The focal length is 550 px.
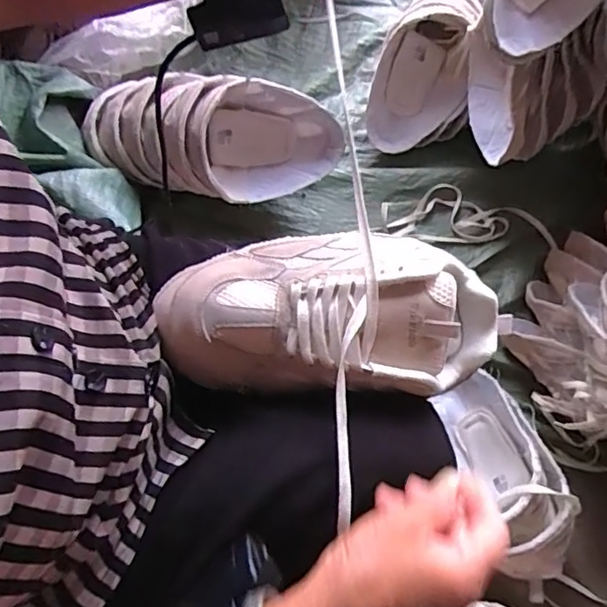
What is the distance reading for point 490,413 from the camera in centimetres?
76.9

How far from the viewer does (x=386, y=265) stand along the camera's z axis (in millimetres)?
398

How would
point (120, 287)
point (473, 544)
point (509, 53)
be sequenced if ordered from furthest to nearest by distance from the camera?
1. point (509, 53)
2. point (120, 287)
3. point (473, 544)

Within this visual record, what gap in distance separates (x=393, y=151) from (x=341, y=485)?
70.9 cm

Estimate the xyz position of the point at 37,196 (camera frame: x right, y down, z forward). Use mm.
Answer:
(-137, -55, 284)

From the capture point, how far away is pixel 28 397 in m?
0.246

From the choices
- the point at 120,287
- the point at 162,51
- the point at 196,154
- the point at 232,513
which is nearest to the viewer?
the point at 232,513

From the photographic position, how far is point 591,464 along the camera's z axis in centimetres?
80.0

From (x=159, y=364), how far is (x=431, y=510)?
0.708ft

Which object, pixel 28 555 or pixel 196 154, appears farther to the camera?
pixel 196 154

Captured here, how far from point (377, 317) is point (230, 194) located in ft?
1.589

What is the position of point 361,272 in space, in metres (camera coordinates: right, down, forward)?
(0.042, -0.023, 0.398)

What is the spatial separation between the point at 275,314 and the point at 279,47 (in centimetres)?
76.5

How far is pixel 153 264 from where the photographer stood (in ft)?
1.499

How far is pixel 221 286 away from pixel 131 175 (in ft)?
1.688

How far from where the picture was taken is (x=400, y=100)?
931mm

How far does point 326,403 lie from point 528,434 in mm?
406

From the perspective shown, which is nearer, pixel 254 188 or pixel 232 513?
pixel 232 513

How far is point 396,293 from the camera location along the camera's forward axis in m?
0.388

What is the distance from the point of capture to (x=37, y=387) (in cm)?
25.2

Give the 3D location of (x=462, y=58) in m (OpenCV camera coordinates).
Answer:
(0.267, -0.412, 0.926)

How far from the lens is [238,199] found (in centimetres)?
81.4

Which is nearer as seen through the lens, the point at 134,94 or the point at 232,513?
the point at 232,513
